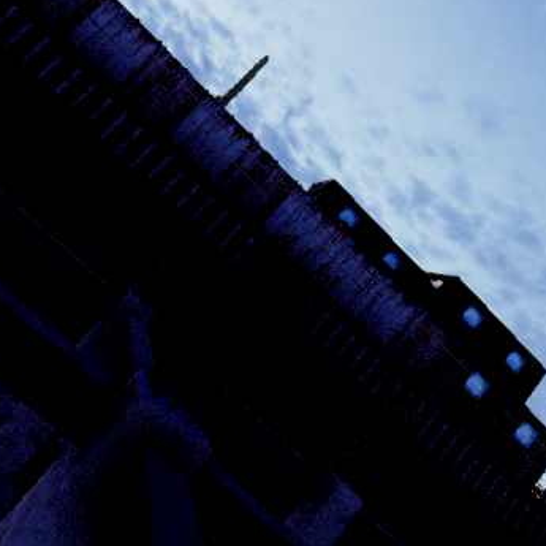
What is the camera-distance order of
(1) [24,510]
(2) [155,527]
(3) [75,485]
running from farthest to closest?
(1) [24,510] > (3) [75,485] > (2) [155,527]

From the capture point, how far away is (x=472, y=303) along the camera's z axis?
70.4 ft

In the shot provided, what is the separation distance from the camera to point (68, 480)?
320 centimetres

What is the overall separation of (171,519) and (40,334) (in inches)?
57.1

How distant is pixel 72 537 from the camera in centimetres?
324

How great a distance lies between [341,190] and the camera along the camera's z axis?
22.0 m

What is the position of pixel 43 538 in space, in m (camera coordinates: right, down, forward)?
(-1.39, 1.57, 3.20)

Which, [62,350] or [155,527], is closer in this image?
[155,527]

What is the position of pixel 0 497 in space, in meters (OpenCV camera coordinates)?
(-4.41, 3.55, 8.45)

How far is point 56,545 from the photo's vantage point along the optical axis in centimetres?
322

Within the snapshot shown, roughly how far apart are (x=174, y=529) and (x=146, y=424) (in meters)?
1.02

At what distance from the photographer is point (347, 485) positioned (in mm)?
10066

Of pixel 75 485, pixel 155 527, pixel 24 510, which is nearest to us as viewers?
pixel 155 527

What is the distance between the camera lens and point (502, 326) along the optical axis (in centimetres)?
2203

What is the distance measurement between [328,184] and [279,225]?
6909 millimetres

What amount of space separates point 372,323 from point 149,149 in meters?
9.44

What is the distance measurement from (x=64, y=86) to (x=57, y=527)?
36.2ft

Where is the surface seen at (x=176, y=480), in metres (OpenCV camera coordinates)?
(-0.54, 1.13, 2.95)

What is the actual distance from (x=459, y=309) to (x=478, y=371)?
129 inches

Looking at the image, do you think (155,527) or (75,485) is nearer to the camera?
(155,527)

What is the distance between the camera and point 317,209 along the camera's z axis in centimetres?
1645

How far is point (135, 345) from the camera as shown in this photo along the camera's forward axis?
18.2ft
